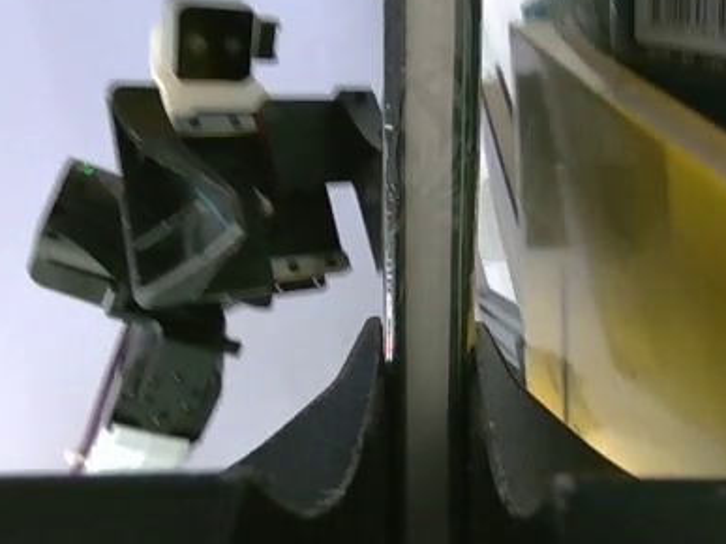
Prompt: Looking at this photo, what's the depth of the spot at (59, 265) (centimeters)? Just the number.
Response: 41.5

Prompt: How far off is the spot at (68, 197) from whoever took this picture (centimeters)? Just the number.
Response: 40.1

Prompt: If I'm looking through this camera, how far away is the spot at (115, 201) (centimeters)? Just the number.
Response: 40.9

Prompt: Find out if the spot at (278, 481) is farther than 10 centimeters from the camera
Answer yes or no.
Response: no

